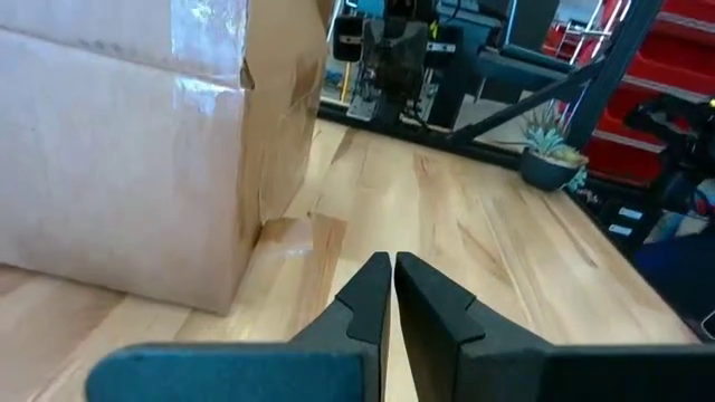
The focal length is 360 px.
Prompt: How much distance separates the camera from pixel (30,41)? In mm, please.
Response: 170 millimeters from the camera.

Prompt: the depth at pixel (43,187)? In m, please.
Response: About 0.209 meters.

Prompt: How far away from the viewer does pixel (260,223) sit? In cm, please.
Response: It's roughly 28.9 centimeters from the lens.

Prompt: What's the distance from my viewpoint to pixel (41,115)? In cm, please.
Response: Somewhere near 18.8 centimeters.

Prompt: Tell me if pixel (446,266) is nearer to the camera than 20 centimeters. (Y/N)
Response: N

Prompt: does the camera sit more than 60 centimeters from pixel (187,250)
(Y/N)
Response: N

